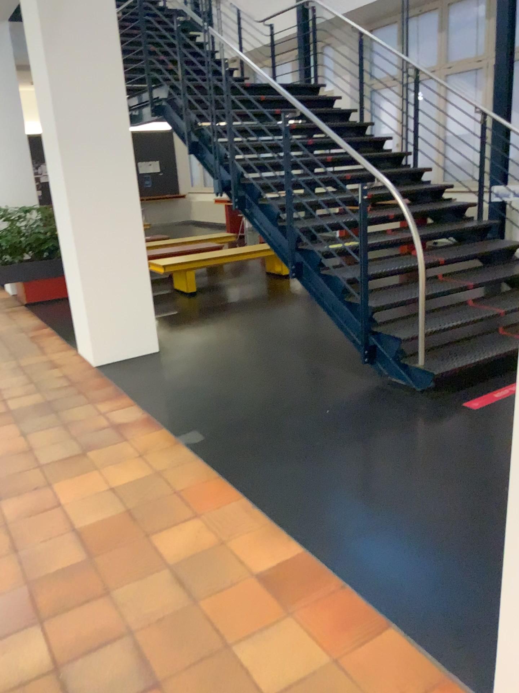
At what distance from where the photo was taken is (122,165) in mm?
4621

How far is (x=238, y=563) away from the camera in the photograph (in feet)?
7.55

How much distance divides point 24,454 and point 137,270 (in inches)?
79.7

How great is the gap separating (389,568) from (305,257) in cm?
297

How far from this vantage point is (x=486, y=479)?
276cm

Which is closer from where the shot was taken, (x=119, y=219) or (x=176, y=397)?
(x=176, y=397)

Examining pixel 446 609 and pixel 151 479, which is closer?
pixel 446 609

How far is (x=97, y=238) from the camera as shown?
465 cm

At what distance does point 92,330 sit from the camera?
4.78m

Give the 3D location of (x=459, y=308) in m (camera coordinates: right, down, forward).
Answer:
(1.54, -0.23, 4.37)

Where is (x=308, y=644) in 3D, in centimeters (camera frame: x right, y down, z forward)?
(16, 100, 188)

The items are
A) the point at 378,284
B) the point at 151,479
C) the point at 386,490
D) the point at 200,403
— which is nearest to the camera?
the point at 386,490

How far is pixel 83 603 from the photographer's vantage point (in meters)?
2.12

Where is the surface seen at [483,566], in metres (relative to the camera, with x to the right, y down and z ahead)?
(0.86, 0.86, 2.18)

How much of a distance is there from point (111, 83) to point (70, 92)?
1.03 ft

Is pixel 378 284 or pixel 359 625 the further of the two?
pixel 378 284

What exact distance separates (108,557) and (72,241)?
9.75 feet

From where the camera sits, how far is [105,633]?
1968mm

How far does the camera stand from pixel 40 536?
2553mm

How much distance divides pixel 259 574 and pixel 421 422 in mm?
1610

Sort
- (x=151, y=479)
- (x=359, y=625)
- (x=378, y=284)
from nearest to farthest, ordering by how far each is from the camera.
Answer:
(x=359, y=625) → (x=151, y=479) → (x=378, y=284)

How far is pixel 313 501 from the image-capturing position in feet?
8.84

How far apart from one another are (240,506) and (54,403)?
1.98 metres
